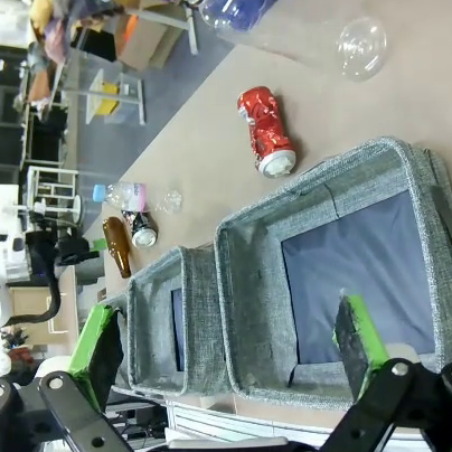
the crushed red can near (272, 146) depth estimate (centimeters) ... 50.1
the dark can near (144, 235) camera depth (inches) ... 35.4
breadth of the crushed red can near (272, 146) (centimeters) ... 4.3
